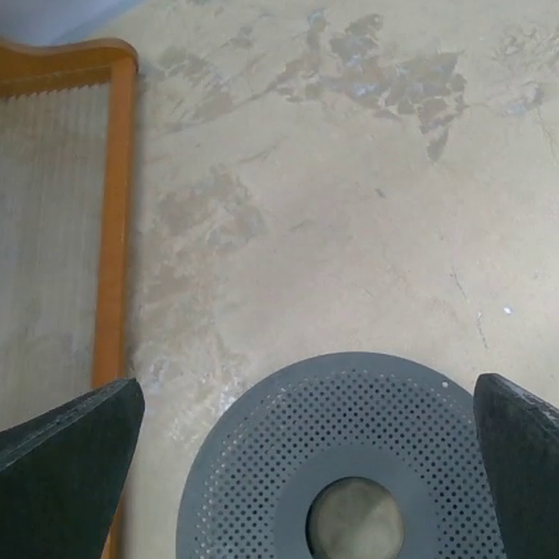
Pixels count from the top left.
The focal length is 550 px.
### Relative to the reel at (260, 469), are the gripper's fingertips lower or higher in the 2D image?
higher

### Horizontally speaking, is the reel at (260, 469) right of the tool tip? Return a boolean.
false

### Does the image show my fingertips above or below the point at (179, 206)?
below

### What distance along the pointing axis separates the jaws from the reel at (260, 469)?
2.2 in

